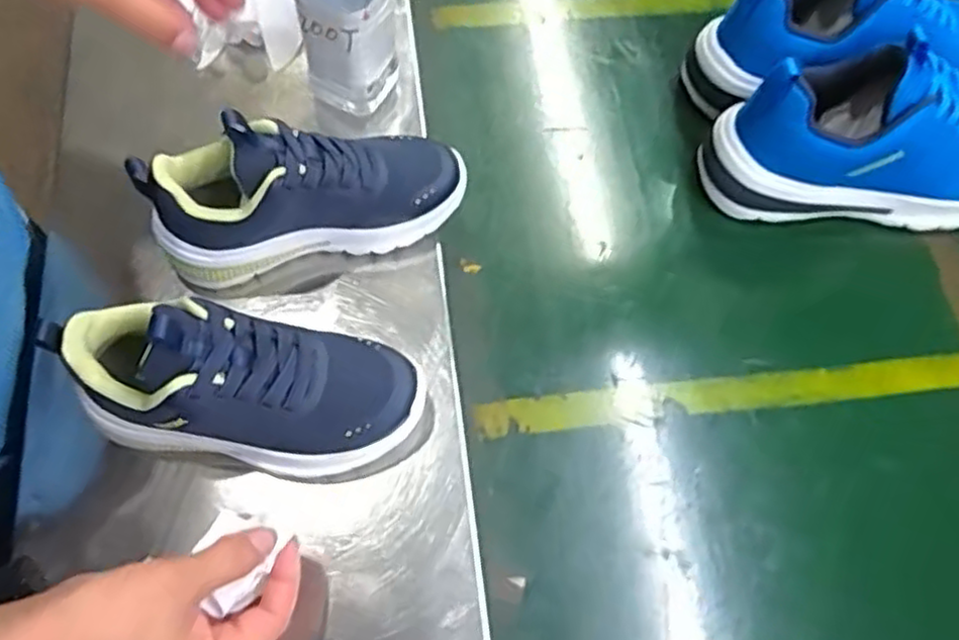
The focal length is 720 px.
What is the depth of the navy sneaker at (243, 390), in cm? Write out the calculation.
Edges: (57, 352), (420, 424)
Real size across the line of sight ≈ 20.7 cm
Size in the image = √((420 − 57)² + (424 − 352)²) = 370 px
Depth = focal length × real size / size in the image = 720 × 20.7 / 370 = 40.3 cm
